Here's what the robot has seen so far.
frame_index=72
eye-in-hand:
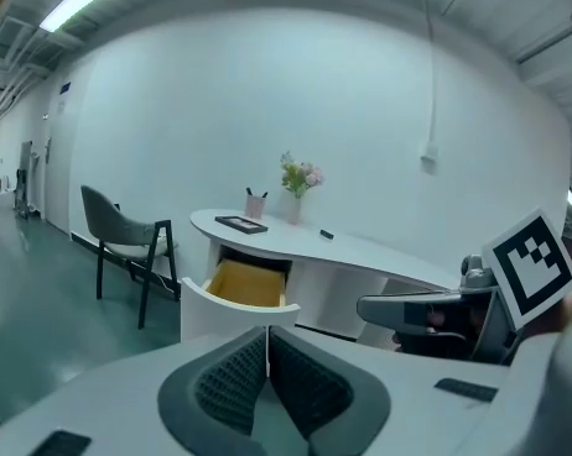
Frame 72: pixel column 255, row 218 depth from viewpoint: 33.2 inches
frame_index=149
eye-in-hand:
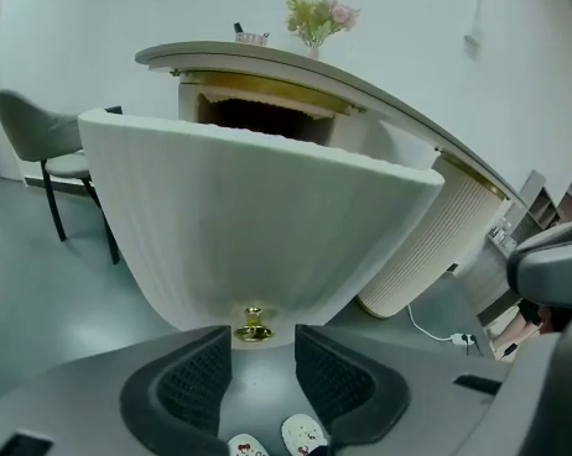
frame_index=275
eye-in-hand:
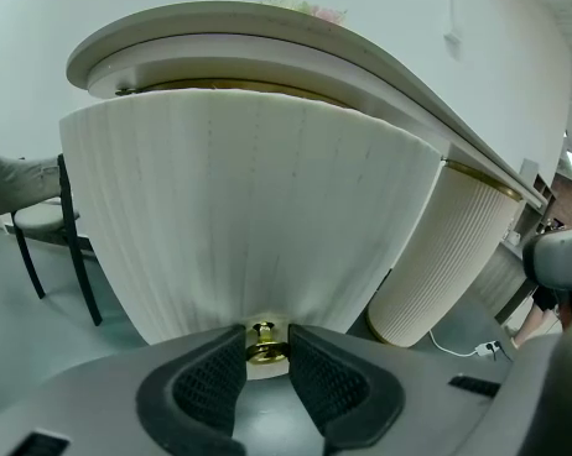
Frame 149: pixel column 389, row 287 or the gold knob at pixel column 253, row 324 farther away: pixel column 389, row 287
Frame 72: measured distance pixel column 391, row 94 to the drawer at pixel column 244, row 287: 53.4 inches
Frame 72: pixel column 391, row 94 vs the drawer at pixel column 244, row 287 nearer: the drawer at pixel column 244, row 287
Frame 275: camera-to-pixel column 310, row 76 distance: 4.7 inches
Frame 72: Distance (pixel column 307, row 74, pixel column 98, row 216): 55.3 inches
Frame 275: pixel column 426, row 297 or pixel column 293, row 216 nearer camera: pixel column 293, row 216
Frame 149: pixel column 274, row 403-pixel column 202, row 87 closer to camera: pixel column 202, row 87
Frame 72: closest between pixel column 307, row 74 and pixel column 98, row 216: pixel column 98, row 216
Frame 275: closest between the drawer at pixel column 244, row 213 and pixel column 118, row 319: the drawer at pixel column 244, row 213
